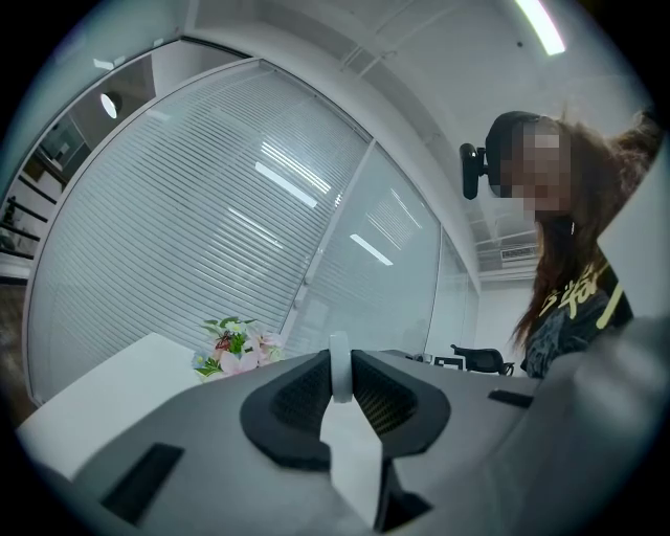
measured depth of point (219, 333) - 25.7 cm
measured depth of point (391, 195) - 101.4 cm
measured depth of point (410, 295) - 100.7 cm
